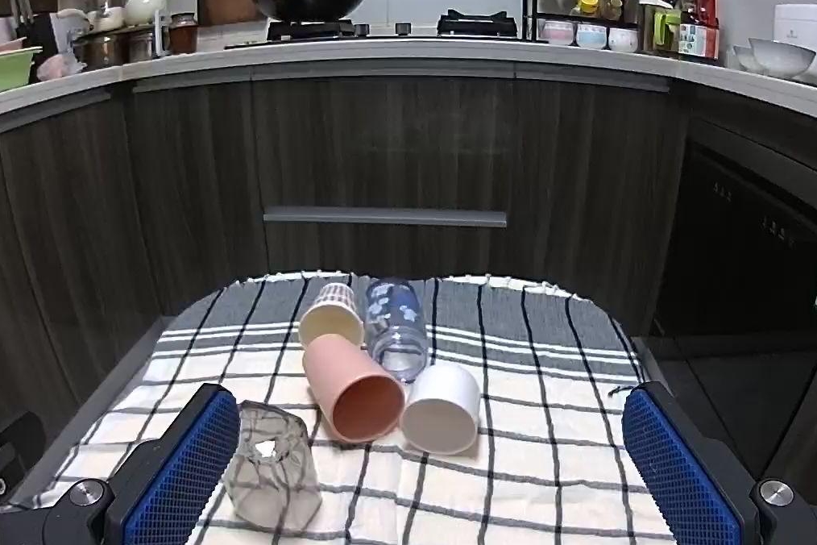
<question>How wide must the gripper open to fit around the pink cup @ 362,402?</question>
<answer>6.4 centimetres.</answer>
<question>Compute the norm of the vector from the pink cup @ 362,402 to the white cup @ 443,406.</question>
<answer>8.7 centimetres.</answer>
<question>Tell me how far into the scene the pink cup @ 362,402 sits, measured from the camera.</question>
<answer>44.0 centimetres.</answer>
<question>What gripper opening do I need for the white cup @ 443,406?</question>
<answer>6.0 centimetres.</answer>
